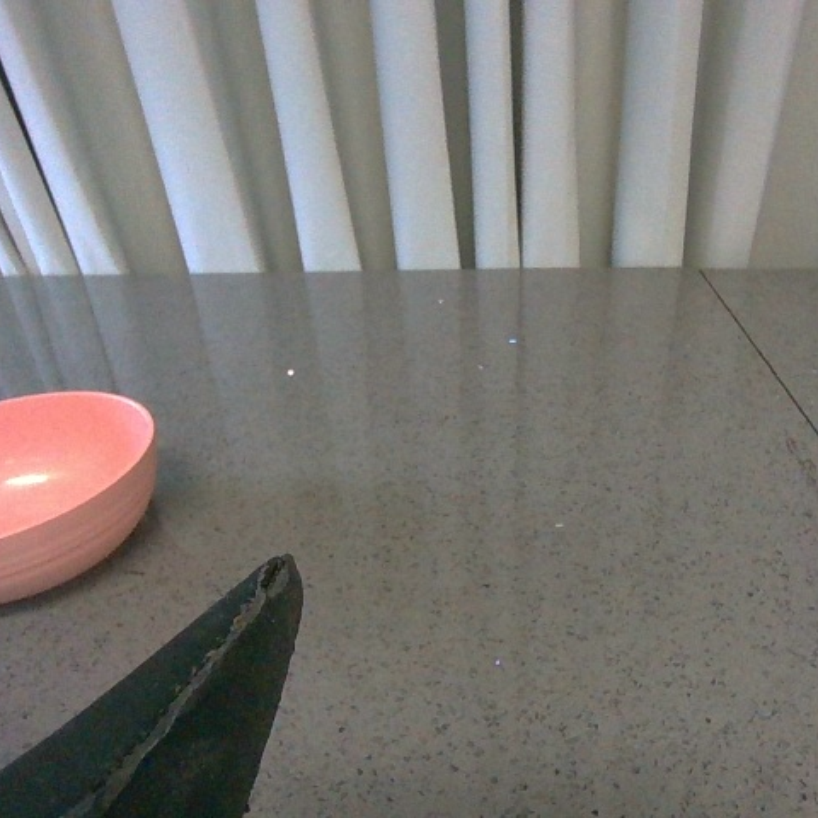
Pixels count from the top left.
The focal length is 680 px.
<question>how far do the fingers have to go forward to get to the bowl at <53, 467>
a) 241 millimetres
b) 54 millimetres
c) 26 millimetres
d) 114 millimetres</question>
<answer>a</answer>
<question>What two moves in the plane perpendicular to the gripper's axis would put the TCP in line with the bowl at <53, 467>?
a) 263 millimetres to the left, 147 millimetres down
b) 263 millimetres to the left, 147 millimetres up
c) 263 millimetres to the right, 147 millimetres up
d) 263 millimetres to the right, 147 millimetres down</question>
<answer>a</answer>
